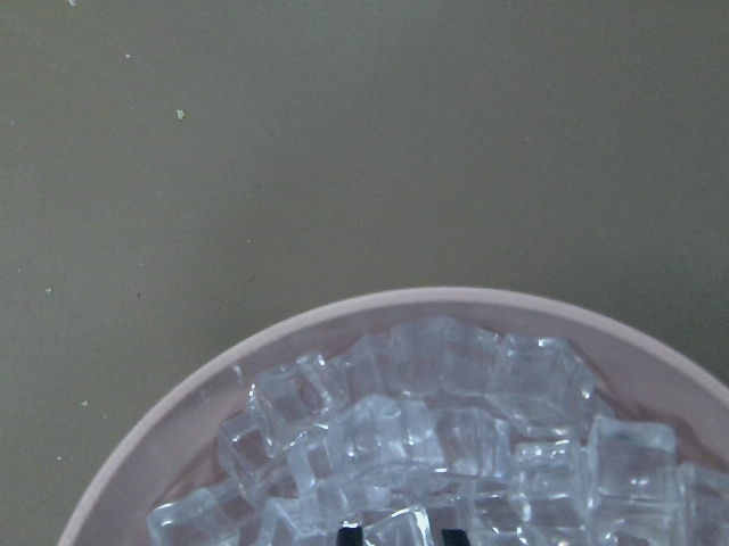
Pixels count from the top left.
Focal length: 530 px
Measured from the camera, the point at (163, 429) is 0.157 meters away.
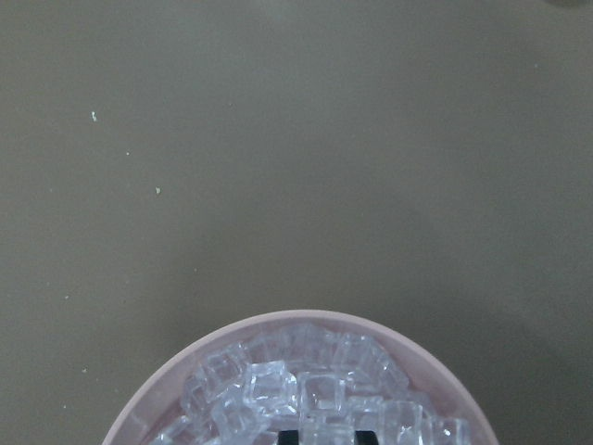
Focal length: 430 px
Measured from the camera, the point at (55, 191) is 0.300 meters away.
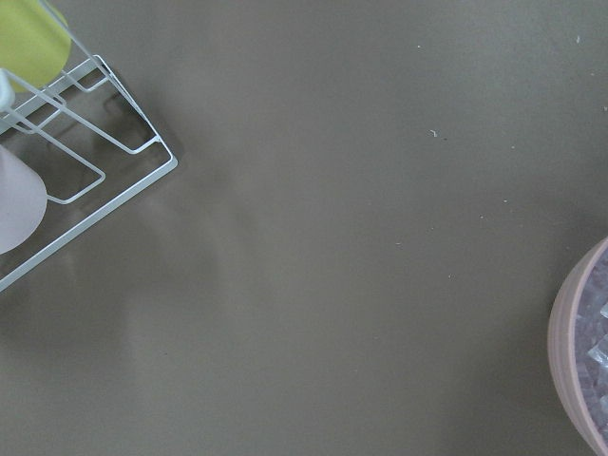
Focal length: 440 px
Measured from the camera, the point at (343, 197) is 0.384 meters away.
